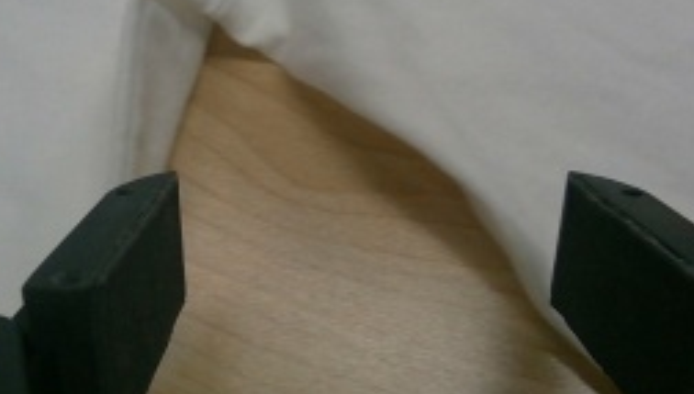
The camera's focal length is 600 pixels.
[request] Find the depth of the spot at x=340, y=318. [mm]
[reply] I'd estimate 118 mm.
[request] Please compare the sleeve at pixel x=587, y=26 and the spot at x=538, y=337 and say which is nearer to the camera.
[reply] Pretty sure it's the spot at x=538, y=337.
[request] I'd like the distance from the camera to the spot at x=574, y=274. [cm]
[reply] 9.0 cm.
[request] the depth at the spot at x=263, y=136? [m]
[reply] Close to 0.140 m.
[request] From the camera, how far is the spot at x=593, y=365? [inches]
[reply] Maybe 4.6 in.
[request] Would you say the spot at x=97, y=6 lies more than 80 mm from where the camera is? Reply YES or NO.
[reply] YES
